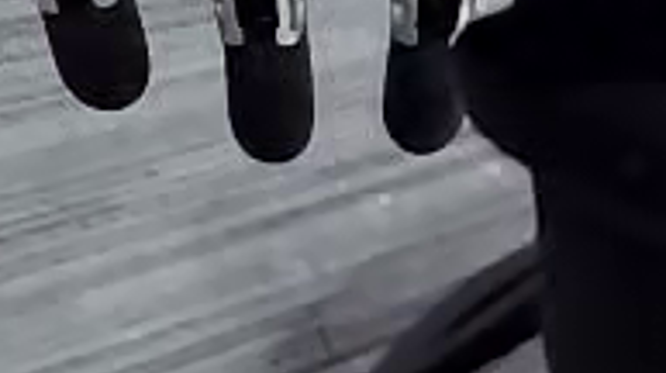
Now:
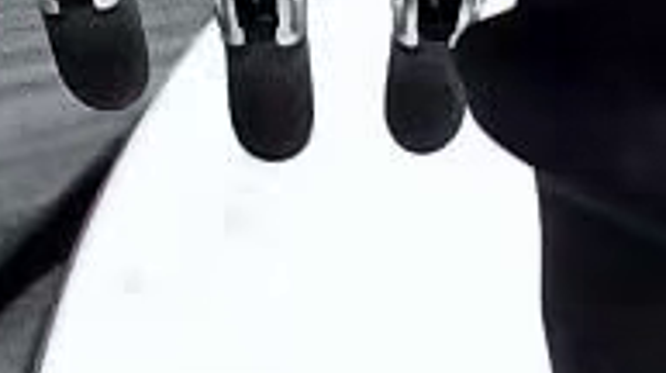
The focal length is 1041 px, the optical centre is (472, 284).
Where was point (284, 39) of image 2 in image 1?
on the gripper
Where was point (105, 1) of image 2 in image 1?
on the gripper
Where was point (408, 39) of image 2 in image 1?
on the gripper
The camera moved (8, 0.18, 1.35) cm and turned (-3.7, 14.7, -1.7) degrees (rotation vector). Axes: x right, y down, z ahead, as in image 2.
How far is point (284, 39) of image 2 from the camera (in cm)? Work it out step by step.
Same point in image 1: it moves with the camera, so can't triangulate
Depth: about 18.2 cm
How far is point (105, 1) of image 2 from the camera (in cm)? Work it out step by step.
Same point in image 1: it moves with the camera, so can't triangulate
Depth: about 17.3 cm
